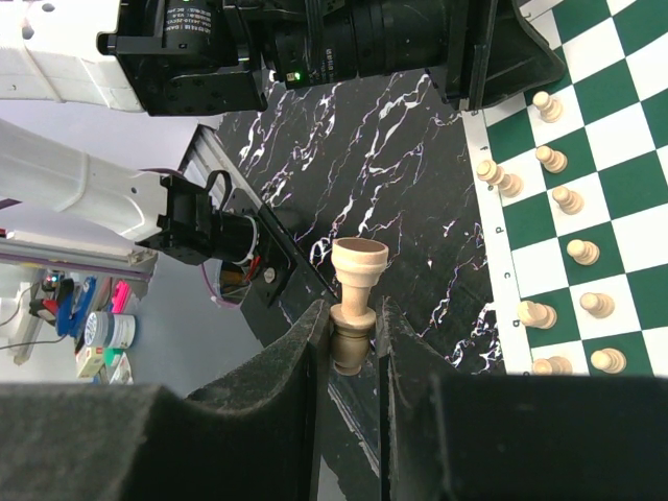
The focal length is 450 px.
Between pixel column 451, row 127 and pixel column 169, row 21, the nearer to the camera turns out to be pixel column 169, row 21.
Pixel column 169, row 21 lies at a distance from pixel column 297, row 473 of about 26.5 centimetres.
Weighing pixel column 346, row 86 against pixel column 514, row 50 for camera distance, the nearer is pixel column 514, row 50.
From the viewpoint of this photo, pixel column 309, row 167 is 55.6 centimetres away.
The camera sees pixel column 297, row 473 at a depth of 8.5 centimetres.
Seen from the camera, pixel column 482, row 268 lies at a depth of 35.3 centimetres.
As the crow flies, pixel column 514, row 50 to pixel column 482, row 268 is 16.1 centimetres.
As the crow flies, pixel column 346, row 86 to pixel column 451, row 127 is 17.8 centimetres.
